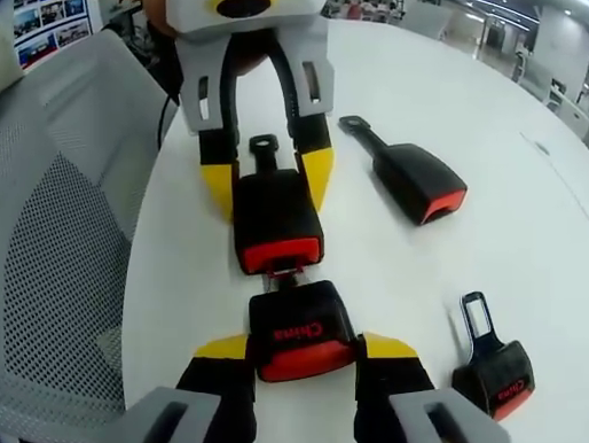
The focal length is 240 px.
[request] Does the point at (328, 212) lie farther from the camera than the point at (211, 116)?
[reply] Yes
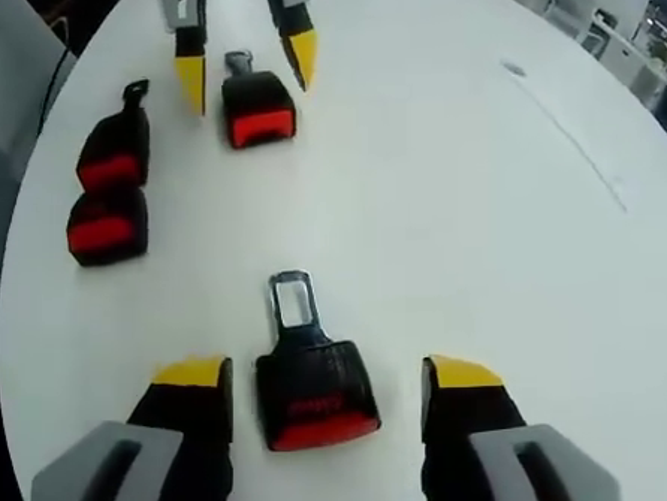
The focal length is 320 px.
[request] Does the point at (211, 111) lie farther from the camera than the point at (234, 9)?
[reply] No
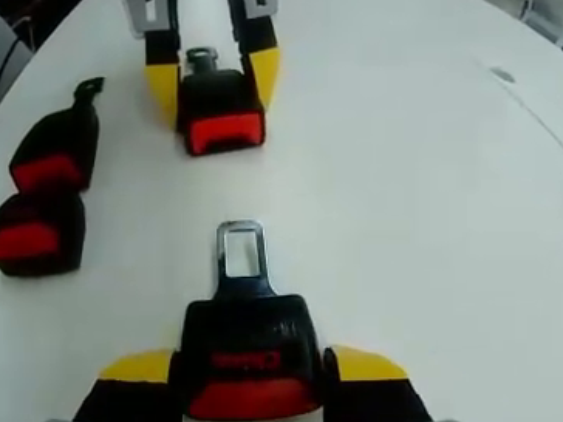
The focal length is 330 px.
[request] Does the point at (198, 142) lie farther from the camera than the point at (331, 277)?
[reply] Yes
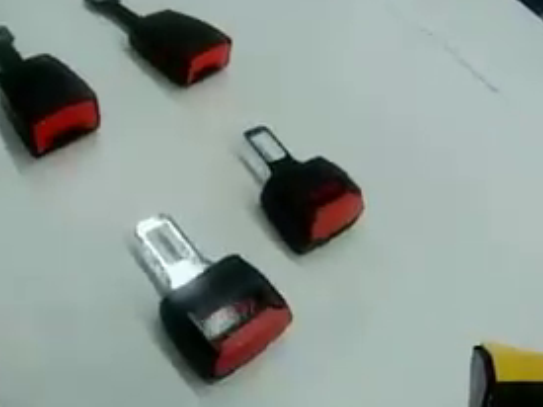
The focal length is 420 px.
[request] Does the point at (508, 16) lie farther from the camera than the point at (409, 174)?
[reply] Yes
